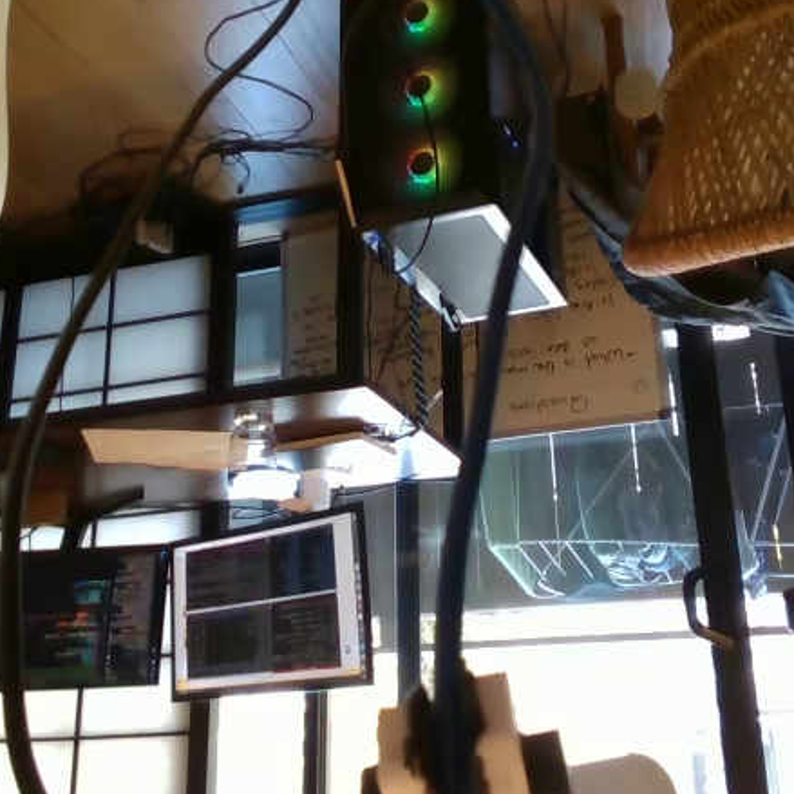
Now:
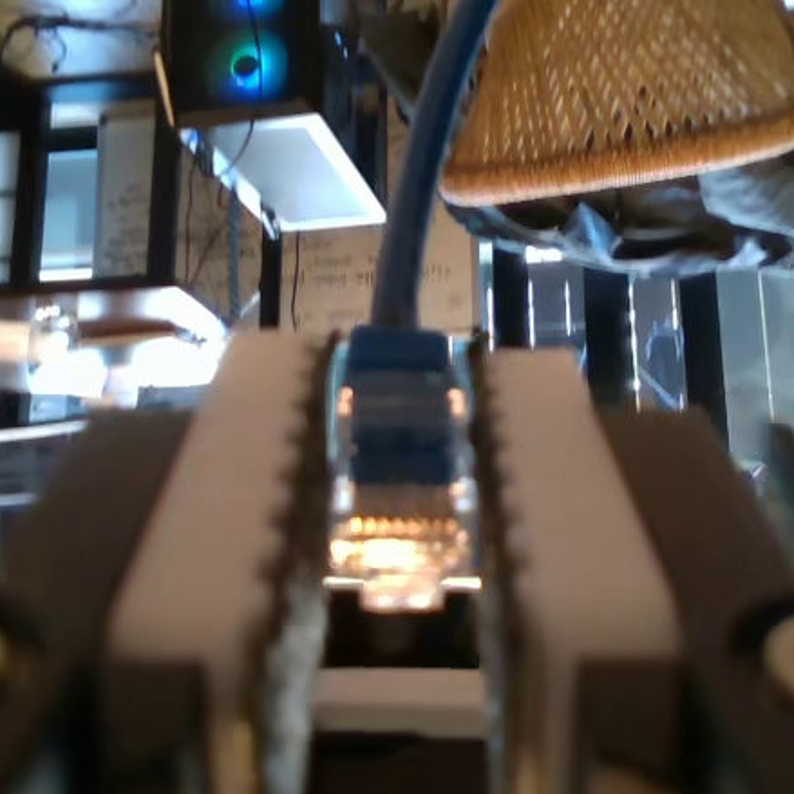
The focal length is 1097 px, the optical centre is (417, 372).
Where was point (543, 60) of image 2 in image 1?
[724, 123]
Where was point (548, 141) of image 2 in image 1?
[739, 203]
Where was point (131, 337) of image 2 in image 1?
[322, 439]
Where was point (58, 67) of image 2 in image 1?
[243, 189]
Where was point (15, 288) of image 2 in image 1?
[213, 398]
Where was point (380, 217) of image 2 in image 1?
[559, 304]
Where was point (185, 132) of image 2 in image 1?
[367, 234]
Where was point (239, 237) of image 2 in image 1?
[420, 335]
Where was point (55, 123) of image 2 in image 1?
[242, 242]
